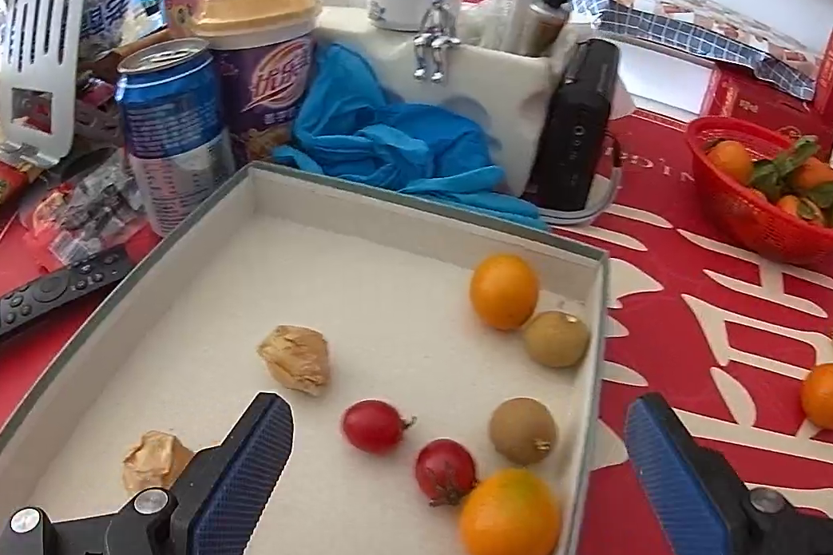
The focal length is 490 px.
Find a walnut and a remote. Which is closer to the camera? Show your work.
Walnut: pixel (294, 353), depth: about 18.2 cm
Remote: pixel (72, 281), depth: about 21.3 cm
Comparison: 18.2 < 21.3
Closer to the camera: walnut
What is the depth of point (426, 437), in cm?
18.8
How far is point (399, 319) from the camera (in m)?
0.233
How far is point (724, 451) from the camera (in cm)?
19.2
